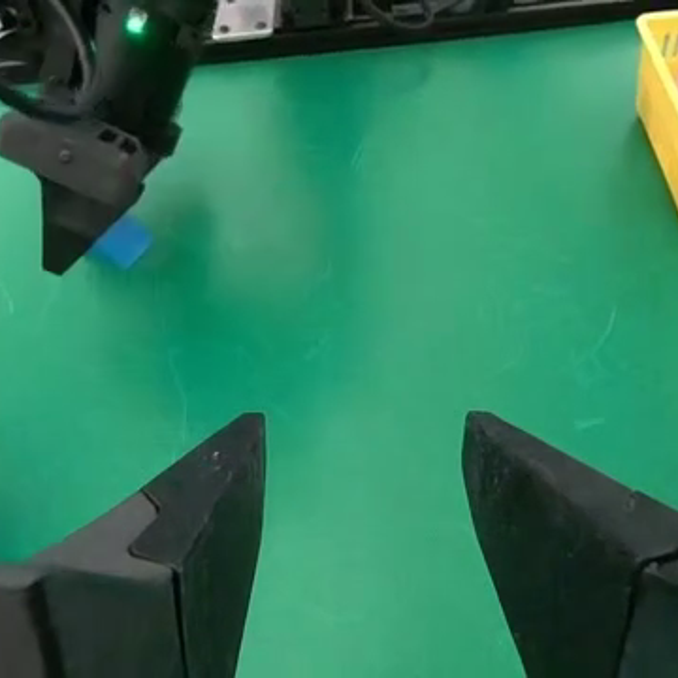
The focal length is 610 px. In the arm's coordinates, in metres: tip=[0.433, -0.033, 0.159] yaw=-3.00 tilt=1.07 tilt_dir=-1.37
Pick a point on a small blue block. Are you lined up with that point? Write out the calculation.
Small blue block: at (125, 242)
Going straight down, the gripper lands at: (379, 669)
Error right in the picture ≈ -0.139 m
Error up in the picture ≈ 0.241 m
Picture right, in the arm's axes = (cos(yaw), sin(yaw)) = (cos(-3.00), sin(-3.00)) = (-0.990, -0.141)
Picture up, in the arm's axes = (-sin(yaw), cos(yaw)) = (0.141, -0.990)
Move = error right × picture right + error up × picture up = -0.139 × (-0.990, -0.141) + 0.241 × (0.141, -0.990) = (0.172, -0.219) m
Goal = tip + move = (0.433, -0.033) + (0.172, -0.219) = (0.605, -0.252) m
Distance to move = √(0.172² + (-0.219)²) = 0.278 m
Lined up (within 0.02 m)? 0.278 ≥ 0.02, so no
